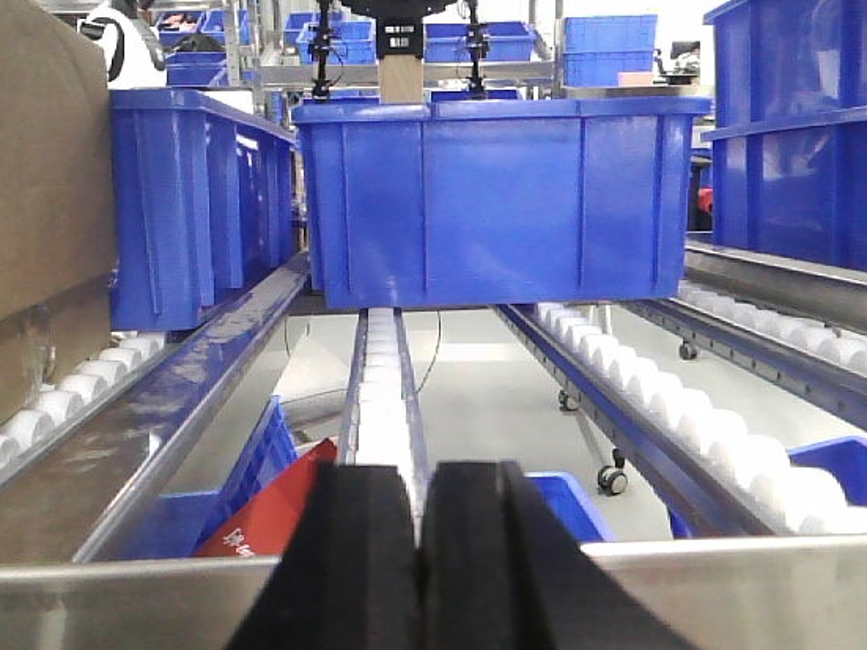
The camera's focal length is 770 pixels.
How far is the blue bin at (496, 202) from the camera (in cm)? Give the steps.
Real span ≈ 33.0 cm
Edges: (311, 203), (687, 201)
Apparent span = sqrt((687 - 311)^2 + (203 - 201)^2) = 376 px
Distance = focal length * real span / apparent span = 770 * 33.0 / 376 = 67.6 cm
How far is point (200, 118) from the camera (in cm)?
55.6
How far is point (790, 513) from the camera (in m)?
0.28
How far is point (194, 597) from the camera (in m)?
0.19
